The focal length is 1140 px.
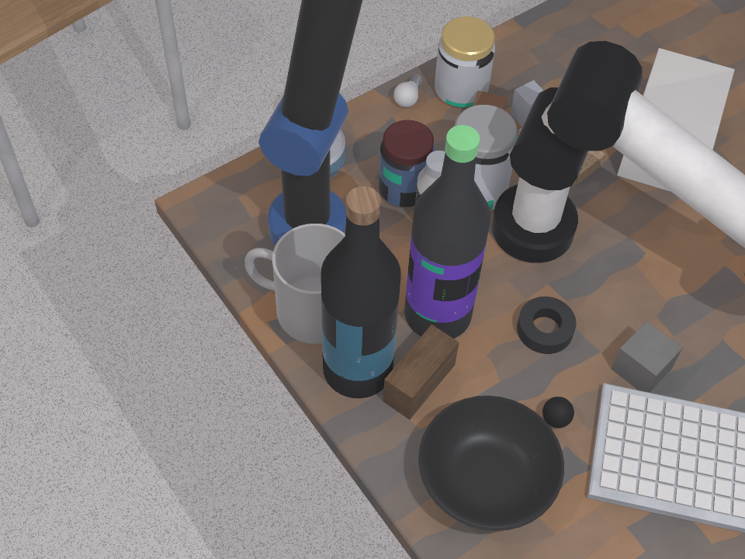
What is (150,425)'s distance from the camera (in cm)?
204.3

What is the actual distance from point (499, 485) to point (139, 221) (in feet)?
4.302

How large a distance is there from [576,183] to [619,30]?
276 millimetres

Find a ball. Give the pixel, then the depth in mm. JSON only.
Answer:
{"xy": [558, 412], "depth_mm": 1180}

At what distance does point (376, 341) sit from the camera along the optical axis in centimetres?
112.4

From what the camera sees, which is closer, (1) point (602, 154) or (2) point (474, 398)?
(2) point (474, 398)

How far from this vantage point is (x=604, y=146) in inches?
44.22

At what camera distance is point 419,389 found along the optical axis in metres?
1.169

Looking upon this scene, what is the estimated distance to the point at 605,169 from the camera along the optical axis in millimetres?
1396

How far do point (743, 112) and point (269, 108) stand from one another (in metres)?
1.229

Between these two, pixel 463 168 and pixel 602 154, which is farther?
pixel 602 154

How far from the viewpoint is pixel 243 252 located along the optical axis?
1315mm

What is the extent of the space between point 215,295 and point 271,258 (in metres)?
1.008

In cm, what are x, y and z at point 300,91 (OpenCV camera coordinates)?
(-6.9, -18.0, 109.2)

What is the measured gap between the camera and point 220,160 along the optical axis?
7.792 ft

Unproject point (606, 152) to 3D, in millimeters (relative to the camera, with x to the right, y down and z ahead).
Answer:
(289, -157, 1410)

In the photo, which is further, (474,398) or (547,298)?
(547,298)

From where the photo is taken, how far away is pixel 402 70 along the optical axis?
252.6 centimetres
